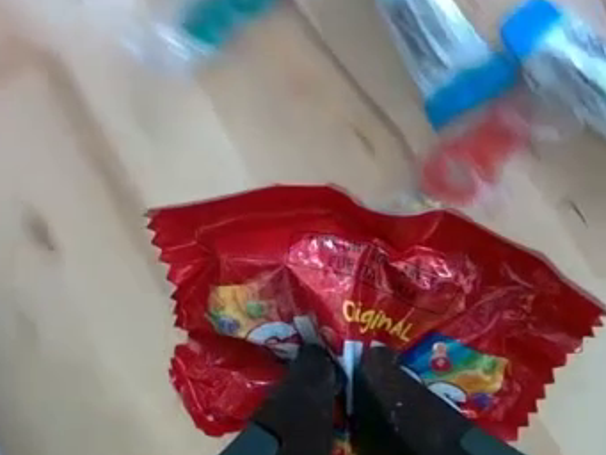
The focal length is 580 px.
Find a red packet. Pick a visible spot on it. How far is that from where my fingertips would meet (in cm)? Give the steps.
Where the fingertips would meet: pixel (357, 381), depth: about 10.9 cm
Red packet: pixel (301, 269), depth: about 11.0 cm
Forward = object depth - fingertip depth = 11.0 - 10.9 = 0.1 cm
Right of the fingertips: about -1.0 cm
Down from the fingertips: about -2.1 cm
Distance = sqrt(forward^2 + right^2 + down^2) = sqrt(0.1^2 + (-1.0)^2 + (-2.1)^2) = 2.3 cm
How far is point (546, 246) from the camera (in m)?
0.210
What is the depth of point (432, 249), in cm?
11.6
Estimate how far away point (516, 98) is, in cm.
20.5
